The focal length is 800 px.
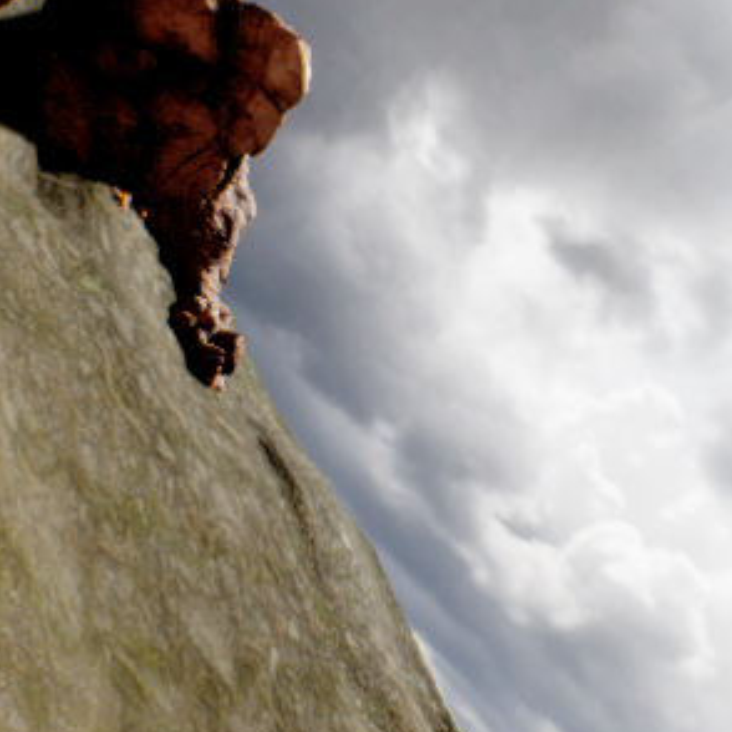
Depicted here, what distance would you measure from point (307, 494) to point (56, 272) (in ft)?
111

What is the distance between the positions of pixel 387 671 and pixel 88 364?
31596 millimetres

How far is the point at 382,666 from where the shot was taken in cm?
4491

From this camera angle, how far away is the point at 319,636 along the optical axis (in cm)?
2479

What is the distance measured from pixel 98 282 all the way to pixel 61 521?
8.08 metres

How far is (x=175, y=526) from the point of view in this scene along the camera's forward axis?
65.9ft

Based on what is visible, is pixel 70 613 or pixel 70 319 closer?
pixel 70 613

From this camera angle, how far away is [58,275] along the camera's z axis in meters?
19.8

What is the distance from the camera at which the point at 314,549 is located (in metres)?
47.4

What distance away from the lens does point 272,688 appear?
68.1 ft

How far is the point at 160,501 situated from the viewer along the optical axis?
19941mm

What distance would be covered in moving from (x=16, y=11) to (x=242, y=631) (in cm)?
1585

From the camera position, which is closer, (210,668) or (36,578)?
(36,578)

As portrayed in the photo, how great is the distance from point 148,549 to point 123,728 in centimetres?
425

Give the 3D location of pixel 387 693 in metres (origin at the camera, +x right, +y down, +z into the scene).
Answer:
(1.45, 15.70, 41.76)

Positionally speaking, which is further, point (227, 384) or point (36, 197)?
point (227, 384)

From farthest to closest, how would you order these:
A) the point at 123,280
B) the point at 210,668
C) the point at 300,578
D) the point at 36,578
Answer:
the point at 300,578
the point at 123,280
the point at 210,668
the point at 36,578

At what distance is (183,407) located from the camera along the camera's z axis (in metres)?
23.9

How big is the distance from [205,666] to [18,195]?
11.0m

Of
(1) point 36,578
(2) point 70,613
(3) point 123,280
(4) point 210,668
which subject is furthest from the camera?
(3) point 123,280

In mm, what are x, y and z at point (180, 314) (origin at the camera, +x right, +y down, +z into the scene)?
(-5745, -1850, 27313)

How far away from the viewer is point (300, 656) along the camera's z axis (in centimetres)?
2297

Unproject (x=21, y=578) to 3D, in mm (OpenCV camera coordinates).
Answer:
(-4480, 2743, 12287)
